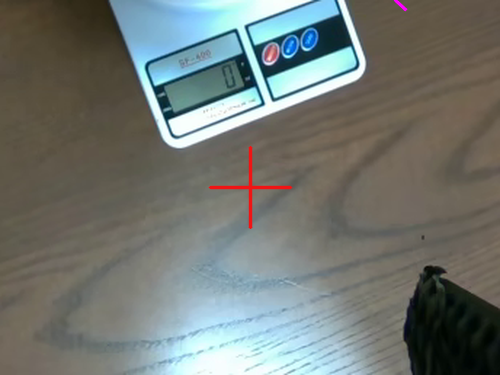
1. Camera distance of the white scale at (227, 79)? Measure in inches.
12.7 in.
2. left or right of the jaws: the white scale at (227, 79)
Right.
